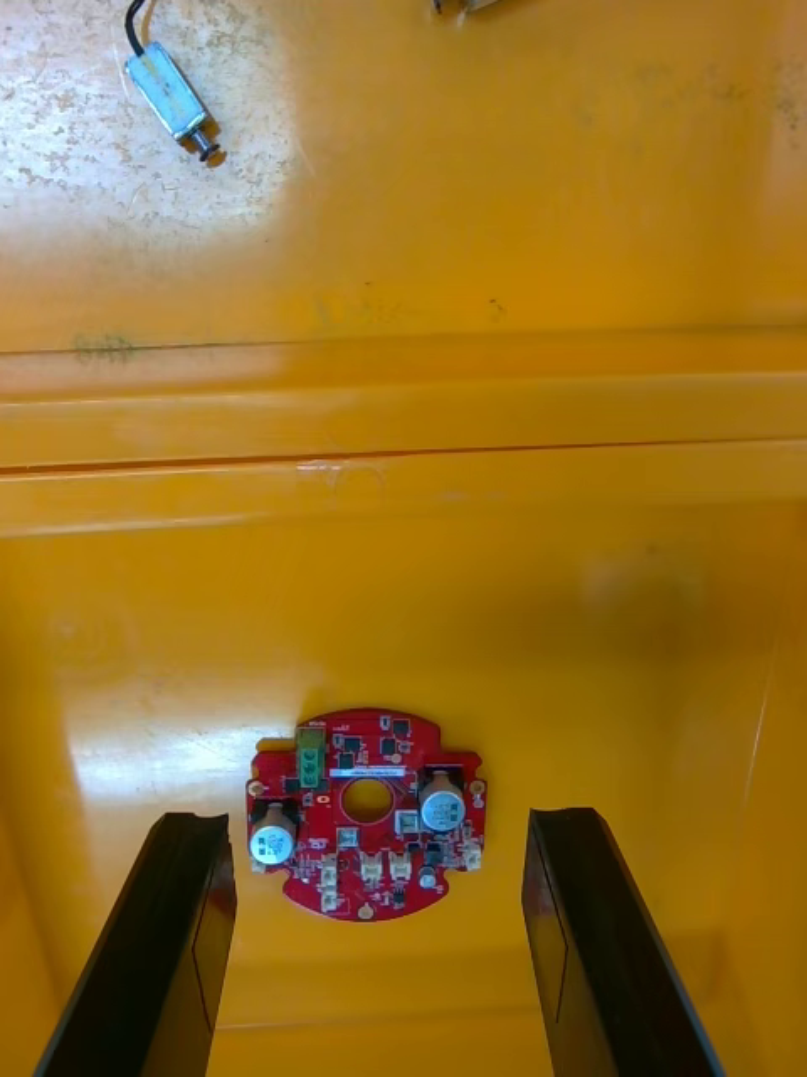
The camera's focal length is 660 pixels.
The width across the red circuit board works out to nine centimetres.
